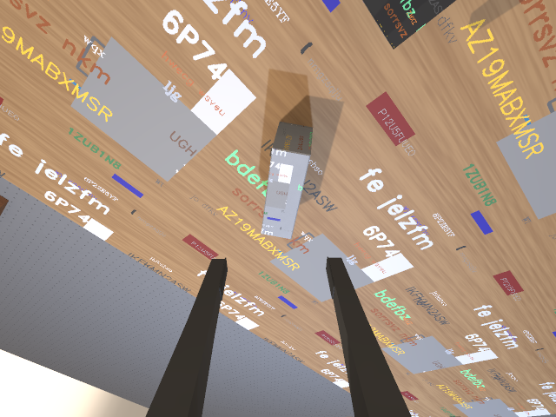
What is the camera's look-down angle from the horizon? 49°
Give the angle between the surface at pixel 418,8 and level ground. 0°
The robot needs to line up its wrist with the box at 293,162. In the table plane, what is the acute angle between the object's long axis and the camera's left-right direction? 83°
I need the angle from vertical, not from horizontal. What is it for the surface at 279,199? 90°
